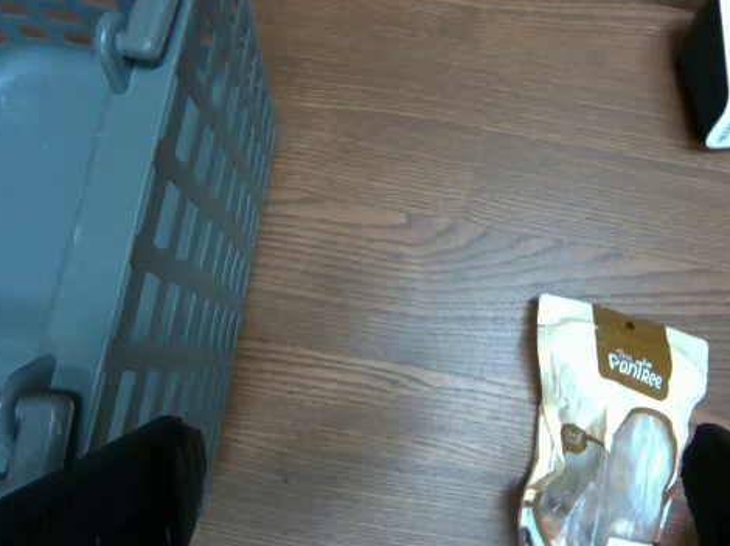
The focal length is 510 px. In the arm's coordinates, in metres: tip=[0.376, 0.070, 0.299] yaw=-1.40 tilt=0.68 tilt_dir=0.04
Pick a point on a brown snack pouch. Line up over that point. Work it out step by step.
Brown snack pouch: at (625, 366)
Going straight down, the gripper lands at: (397, 395)
Gap right in the image ≈ 0.166 m
Gap up in the image ≈ 0.022 m
Image right, in the arm's axes = (cos(yaw), sin(yaw)) = (cos(-1.40), sin(-1.40)) = (0.170, -0.985)
Image up, in the arm's axes = (-sin(yaw), cos(yaw)) = (0.985, 0.170)
Move = gap right · image right + gap up · image up = 0.166 · (0.170, -0.985) + 0.022 · (0.985, 0.170) = (0.050, -0.160) m
Target = tip + move = (0.376, 0.070) + (0.050, -0.160) = (0.426, -0.090) m
Length of the move = √(0.050² + (-0.160)²) = 0.168 m
Lined up before the move (within 0.02 m)? 0.168 ≥ 0.02, so no
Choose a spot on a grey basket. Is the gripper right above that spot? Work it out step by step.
Grey basket: at (106, 140)
Going straight down, the gripper lands at: (397, 395)
Gap right in the image ≈ -0.098 m
Gap up in the image ≈ 0.085 m
Image right, in the arm's axes = (cos(yaw), sin(yaw)) = (cos(-1.40), sin(-1.40)) = (0.170, -0.985)
Image up, in the arm's axes = (-sin(yaw), cos(yaw)) = (0.985, 0.170)
Move = gap right · image right + gap up · image up = -0.098 · (0.170, -0.985) + 0.085 · (0.985, 0.170) = (0.067, 0.111) m
Target = tip + move = (0.376, 0.070) + (0.067, 0.111) = (0.443, 0.181) m
Length of the move = √(0.067² + 0.111²) = 0.130 m
Lined up (within 0.02 m)? 0.130 ≥ 0.02, so no
